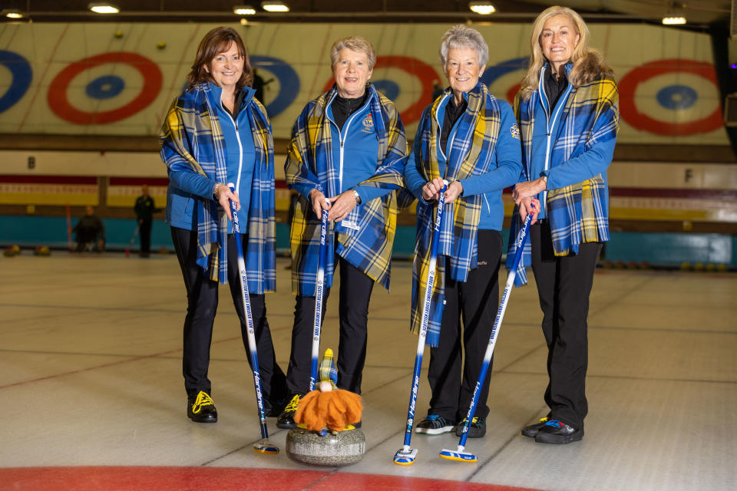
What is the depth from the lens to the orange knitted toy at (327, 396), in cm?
307.8
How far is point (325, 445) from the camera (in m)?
3.094
